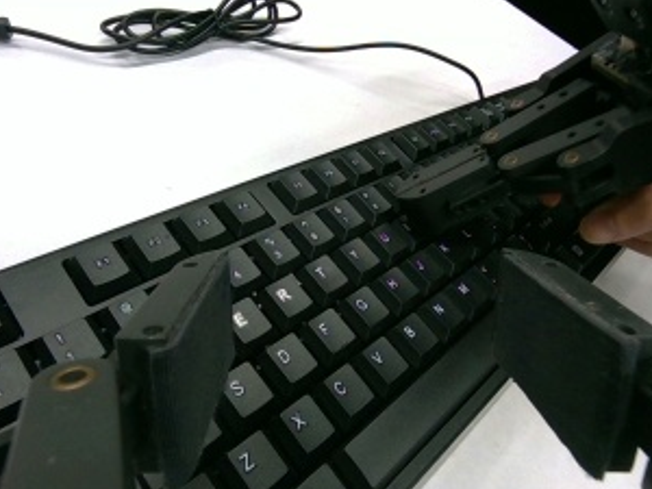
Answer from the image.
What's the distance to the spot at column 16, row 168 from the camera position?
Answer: About 8 inches.
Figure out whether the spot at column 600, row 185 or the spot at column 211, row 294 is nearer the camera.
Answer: The spot at column 211, row 294.
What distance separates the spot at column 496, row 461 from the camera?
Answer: About 7 inches.
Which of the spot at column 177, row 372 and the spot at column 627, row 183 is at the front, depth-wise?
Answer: The spot at column 177, row 372.
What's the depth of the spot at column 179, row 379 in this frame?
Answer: About 3 inches.
